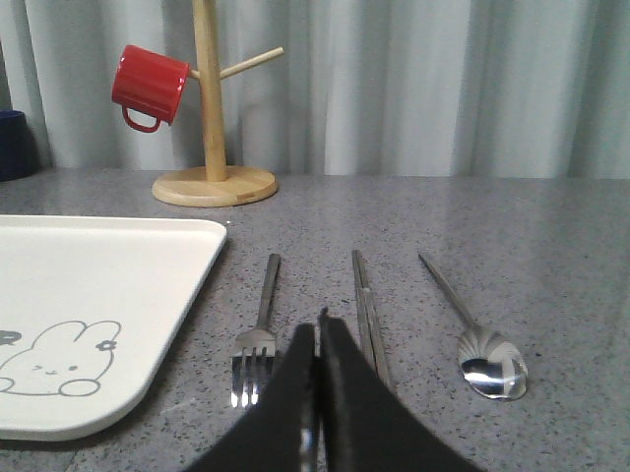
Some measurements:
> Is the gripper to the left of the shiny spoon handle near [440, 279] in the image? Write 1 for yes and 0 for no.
1
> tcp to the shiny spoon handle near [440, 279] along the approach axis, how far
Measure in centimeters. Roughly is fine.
24 centimeters
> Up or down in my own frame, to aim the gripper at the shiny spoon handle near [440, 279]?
down
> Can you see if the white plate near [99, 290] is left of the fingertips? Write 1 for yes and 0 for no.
1
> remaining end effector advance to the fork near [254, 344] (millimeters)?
139 millimeters
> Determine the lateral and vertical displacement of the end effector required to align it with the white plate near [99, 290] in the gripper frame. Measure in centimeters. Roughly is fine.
left 16 centimeters; down 10 centimeters
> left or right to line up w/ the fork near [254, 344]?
left
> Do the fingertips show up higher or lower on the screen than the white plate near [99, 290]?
lower
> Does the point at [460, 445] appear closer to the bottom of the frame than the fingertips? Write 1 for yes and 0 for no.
1
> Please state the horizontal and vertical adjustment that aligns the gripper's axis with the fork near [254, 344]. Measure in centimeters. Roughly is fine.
left 4 centimeters; down 9 centimeters
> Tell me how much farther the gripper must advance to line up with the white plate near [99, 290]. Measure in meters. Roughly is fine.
0.22 meters
